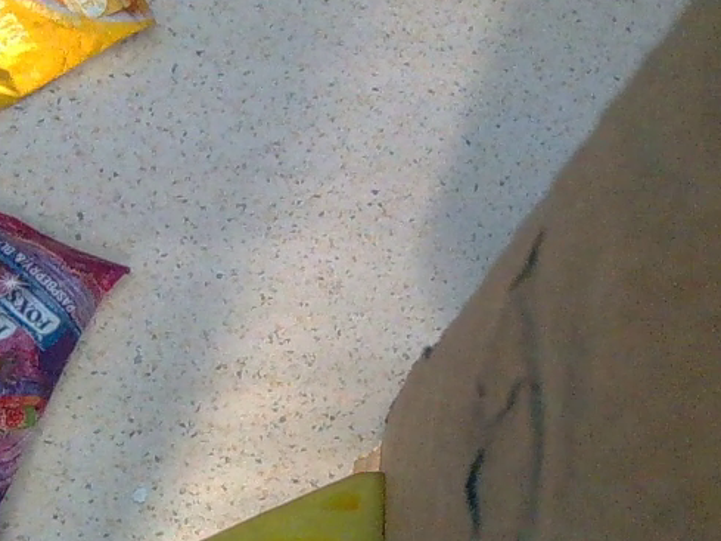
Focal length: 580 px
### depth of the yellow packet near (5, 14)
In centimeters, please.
30.4 cm.

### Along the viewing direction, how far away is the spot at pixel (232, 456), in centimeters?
31.8 cm.

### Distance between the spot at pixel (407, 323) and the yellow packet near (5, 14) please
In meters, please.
0.273 m.

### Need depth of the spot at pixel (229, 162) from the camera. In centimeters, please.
34.6 cm.

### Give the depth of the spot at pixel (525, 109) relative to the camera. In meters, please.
0.410 m.

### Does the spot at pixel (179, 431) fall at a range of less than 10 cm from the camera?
No.

